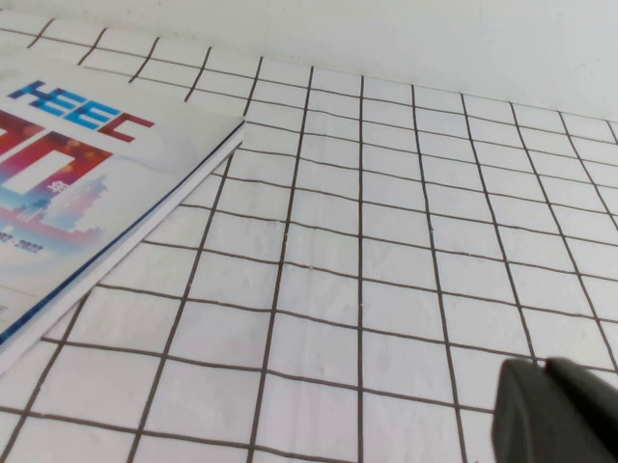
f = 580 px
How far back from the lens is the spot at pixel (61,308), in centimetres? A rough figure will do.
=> around 29 centimetres
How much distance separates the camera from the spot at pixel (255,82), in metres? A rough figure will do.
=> around 0.54 metres
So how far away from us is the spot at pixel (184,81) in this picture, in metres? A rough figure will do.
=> around 0.52 metres
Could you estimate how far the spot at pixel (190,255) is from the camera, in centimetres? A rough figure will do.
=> around 35 centimetres
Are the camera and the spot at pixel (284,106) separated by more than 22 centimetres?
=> yes
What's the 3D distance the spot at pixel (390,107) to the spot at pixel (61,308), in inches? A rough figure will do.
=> around 14 inches
